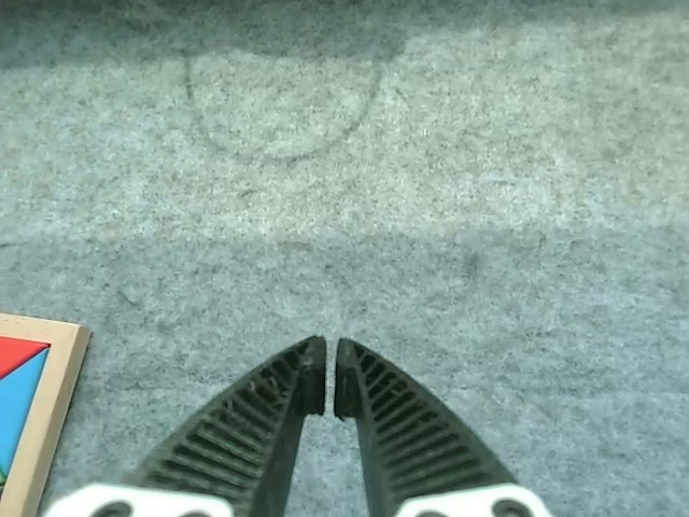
Which is the more faraway one, the spot at (245,405) or the spot at (222,293)? Return JSON. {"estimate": "spot at (222,293)"}
Which is the more faraway one, the spot at (539,473) or the spot at (250,502)? Return JSON. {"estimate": "spot at (539,473)"}
What's the camera depth reading for the spot at (478,415), in meters? Roughly is fine. Return JSON. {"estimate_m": 0.18}
Let me check the distance from the spot at (245,405) to the spot at (478,415). Answer in meters. Roughly is fine. Return JSON. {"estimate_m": 0.11}
the depth at the spot at (253,347), in meters? Roughly is fine. Return JSON. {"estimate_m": 0.19}
How much distance lies between the spot at (253,347) and the spot at (222,293), point to point, in meters? Roughly is fine. Return JSON. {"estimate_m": 0.03}
